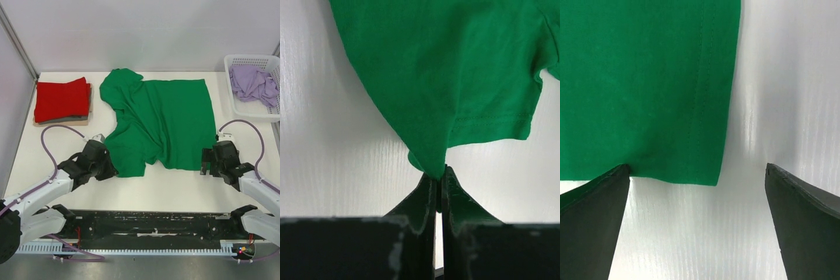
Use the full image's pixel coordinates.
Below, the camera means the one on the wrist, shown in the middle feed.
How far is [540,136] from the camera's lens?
0.234 metres

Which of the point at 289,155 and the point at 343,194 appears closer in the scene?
the point at 289,155

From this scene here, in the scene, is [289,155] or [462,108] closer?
[289,155]

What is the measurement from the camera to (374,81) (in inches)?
6.02

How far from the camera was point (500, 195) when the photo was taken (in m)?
0.241

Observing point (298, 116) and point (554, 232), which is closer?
point (554, 232)

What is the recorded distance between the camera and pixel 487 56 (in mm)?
175

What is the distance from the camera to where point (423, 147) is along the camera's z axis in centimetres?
15.9

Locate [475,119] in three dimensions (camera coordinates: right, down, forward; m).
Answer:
(0.042, -0.016, 0.189)

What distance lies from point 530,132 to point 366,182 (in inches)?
5.94

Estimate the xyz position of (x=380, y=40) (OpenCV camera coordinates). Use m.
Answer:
(-0.022, -0.057, 0.148)

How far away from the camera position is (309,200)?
171 millimetres

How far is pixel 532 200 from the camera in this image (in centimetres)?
26.5

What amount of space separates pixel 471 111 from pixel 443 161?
53 millimetres

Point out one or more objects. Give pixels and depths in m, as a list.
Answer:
- fabric (454,63): 0.157 m

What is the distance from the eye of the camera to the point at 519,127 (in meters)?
0.202

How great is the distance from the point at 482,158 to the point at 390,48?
0.119 metres

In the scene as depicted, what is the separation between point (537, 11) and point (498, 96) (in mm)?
66
